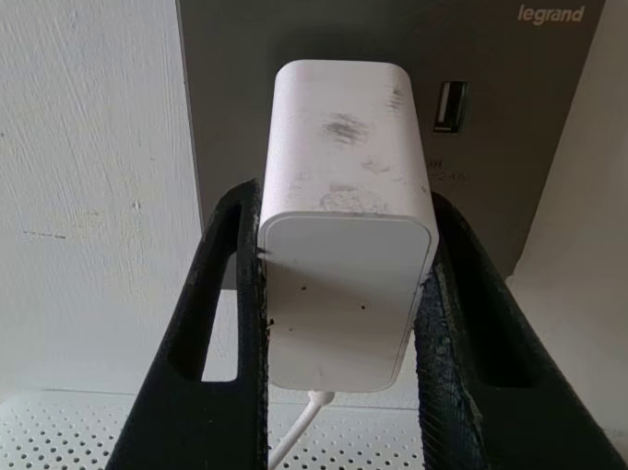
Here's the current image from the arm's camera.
1. For the dark grey wall socket to have a larger x coordinate than the white adapter, which way must the x-axis increase across the image: right or left?
right
2. If a vertical crop line were drawn between the white adapter and the dark grey wall socket, which side, left or right, should you keep to retain the dark grey wall socket?
right
